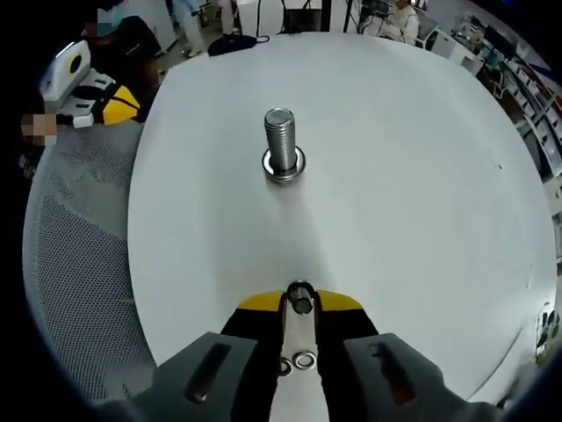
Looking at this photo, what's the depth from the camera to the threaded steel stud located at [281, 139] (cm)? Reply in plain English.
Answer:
From the lens, the threaded steel stud located at [281, 139] is about 11.5 centimeters away.
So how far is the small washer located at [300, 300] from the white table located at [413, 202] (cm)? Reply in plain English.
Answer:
The estimated distance from the white table located at [413, 202] to the small washer located at [300, 300] is 13.7 centimeters.
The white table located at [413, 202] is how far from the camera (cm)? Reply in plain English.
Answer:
The range from the camera to the white table located at [413, 202] is 15.3 centimeters.
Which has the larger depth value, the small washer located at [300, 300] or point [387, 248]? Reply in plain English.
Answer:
Between the small washer located at [300, 300] and point [387, 248], the object deeper in the scene is point [387, 248].
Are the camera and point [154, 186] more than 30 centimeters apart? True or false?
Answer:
false
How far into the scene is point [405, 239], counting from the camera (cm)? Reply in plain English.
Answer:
Point [405, 239] has a depth from the camera of 14.2 centimeters.
